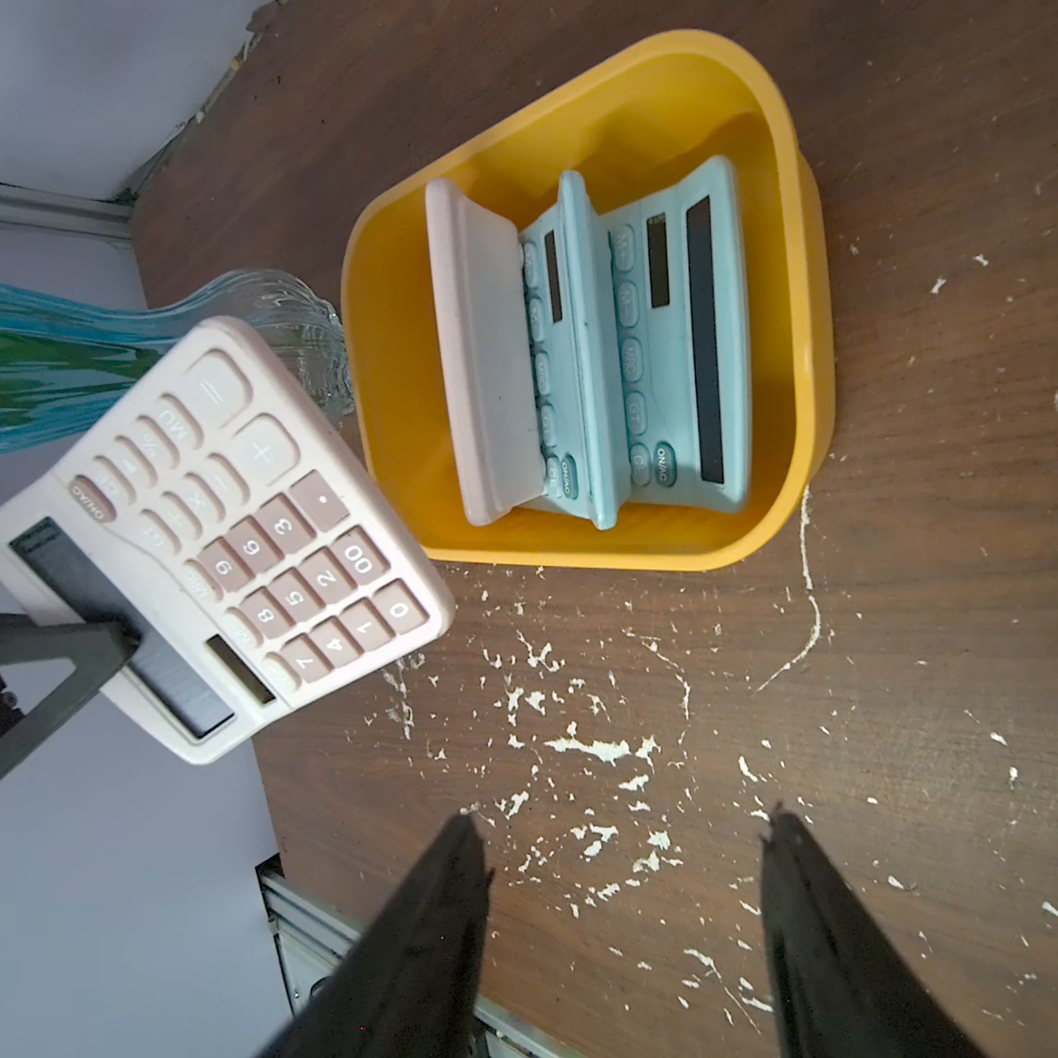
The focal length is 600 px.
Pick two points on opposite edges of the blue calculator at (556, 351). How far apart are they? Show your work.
True size ≈ 11.3 cm
Edge pixels: (444, 361), (748, 335)
Size in pixels = √((748 − 444)² + (361 − 335)²) = 305 px
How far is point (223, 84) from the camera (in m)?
0.456
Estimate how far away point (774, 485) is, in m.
0.205
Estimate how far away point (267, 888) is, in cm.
70.8
